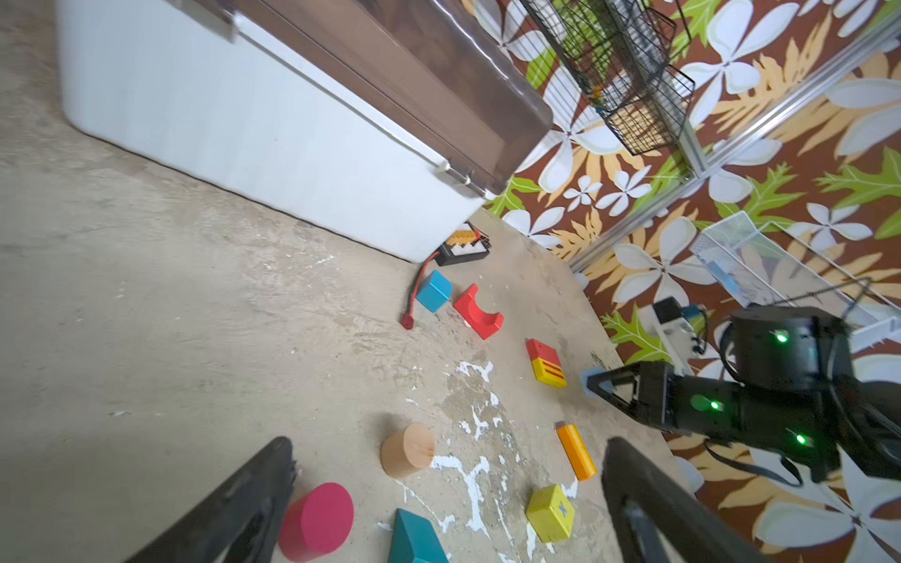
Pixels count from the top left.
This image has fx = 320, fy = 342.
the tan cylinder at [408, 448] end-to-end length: 41 mm
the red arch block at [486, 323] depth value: 409 mm
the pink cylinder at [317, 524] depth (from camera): 164 mm
